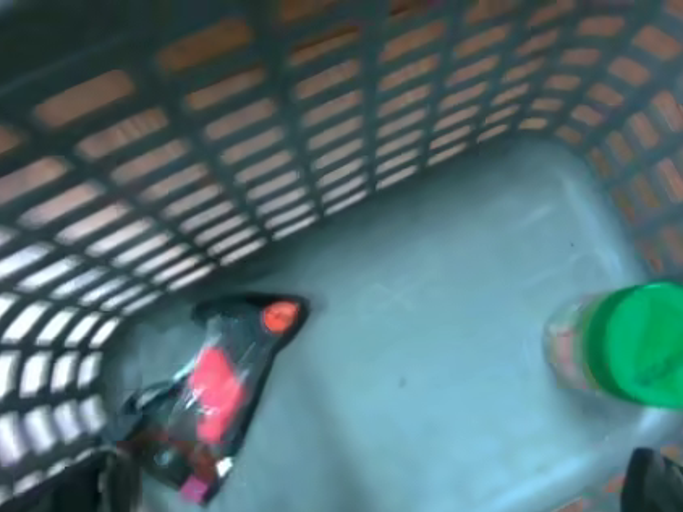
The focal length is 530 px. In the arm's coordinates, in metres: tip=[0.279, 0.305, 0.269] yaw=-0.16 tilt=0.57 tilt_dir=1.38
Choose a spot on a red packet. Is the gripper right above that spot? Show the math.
Red packet: at (222, 389)
Going straight down, the gripper lands at: (366, 387)
Gap right in the image: about -0.088 m
Gap up in the image: about -0.001 m
Image right, in the arm's axes = (cos(yaw), sin(yaw)) = (cos(-0.16), sin(-0.16)) = (0.987, -0.159)
Image up, in the arm's axes = (-sin(yaw), cos(yaw)) = (0.159, 0.987)
Move = gap right * image right + gap up * image up = -0.088 * (0.987, -0.159) + (-0.001) * (0.159, 0.987) = (-0.087, 0.013) m
Goal = tip + move = (0.279, 0.305) + (-0.087, 0.013) = (0.192, 0.318) m
Length of the move = sqrt((-0.087)^2 + 0.013^2) = 0.088 m
Lined up (within 0.02 m)? 0.088 >= 0.02, so no
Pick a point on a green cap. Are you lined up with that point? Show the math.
Green cap: at (641, 339)
Going straight down, the gripper lands at: (366, 387)
Gap right in the image: about 0.142 m
Gap up in the image: about 0.030 m
Image right, in the arm's axes = (cos(yaw), sin(yaw)) = (cos(-0.16), sin(-0.16)) = (0.987, -0.159)
Image up, in the arm's axes = (-sin(yaw), cos(yaw)) = (0.159, 0.987)
Move = gap right * image right + gap up * image up = 0.142 * (0.987, -0.159) + 0.030 * (0.159, 0.987) = (0.145, 0.007) m
Goal = tip + move = (0.279, 0.305) + (0.145, 0.007) = (0.424, 0.312) m
Length of the move = sqrt(0.145^2 + 0.007^2) = 0.145 m
Lined up (within 0.02 m)? 0.145 >= 0.02, so no
